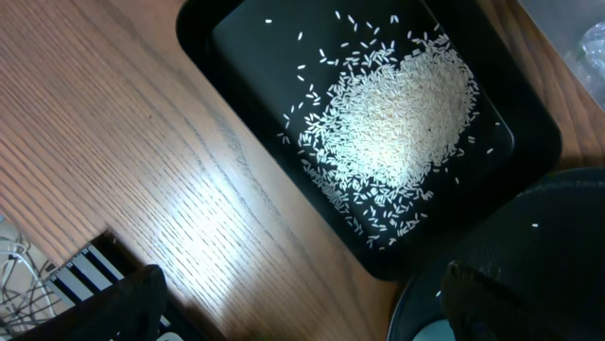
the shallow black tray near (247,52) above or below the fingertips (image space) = above
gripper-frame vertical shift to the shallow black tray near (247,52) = up 4.8 centimeters
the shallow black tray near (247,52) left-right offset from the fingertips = left 4.8 centimeters
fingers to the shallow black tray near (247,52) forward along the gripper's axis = 20.3 centimeters
